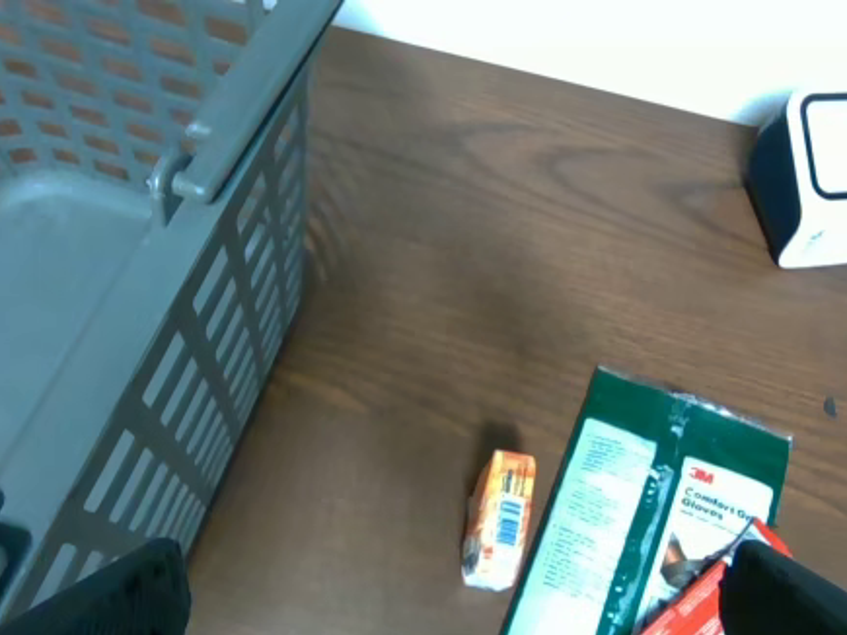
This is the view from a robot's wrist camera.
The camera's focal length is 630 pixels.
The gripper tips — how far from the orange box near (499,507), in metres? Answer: 0.275 m
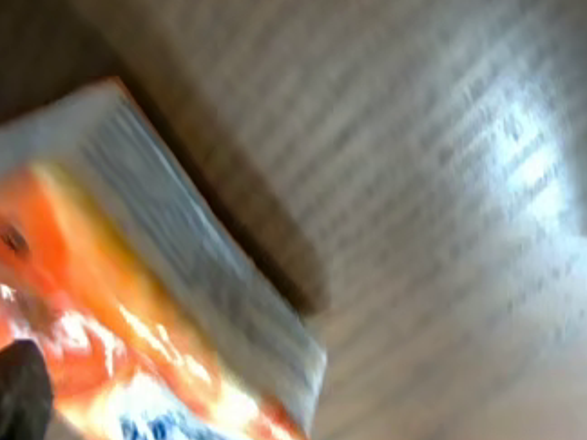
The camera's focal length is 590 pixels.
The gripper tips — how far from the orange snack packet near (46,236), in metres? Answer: 0.048 m
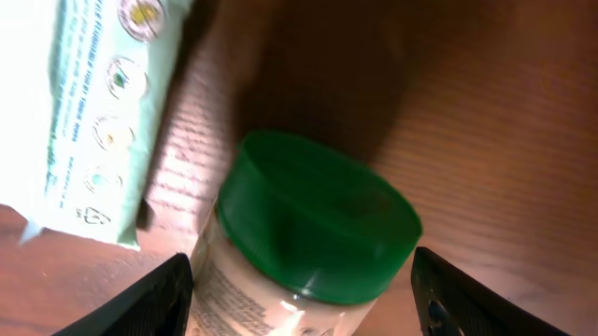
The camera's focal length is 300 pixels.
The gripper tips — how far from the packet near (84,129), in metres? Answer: 0.081 m
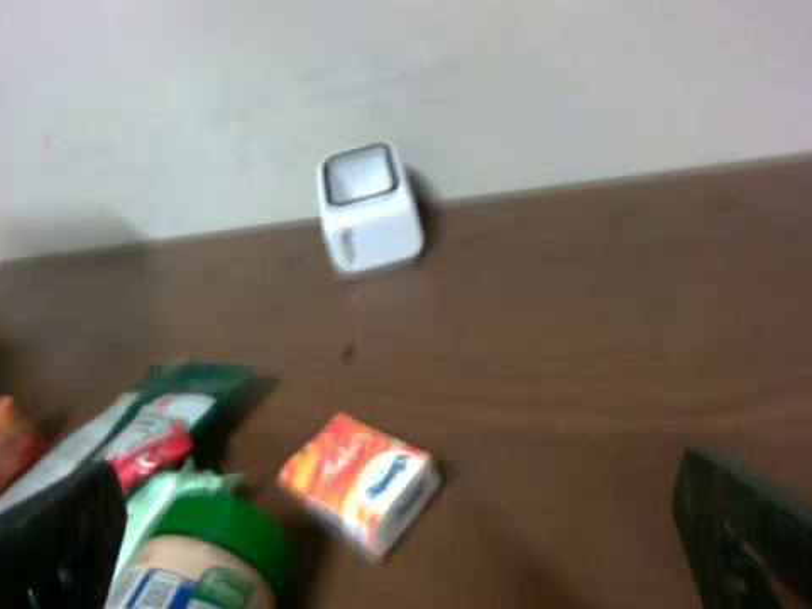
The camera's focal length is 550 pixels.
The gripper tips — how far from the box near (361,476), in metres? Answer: 0.196 m
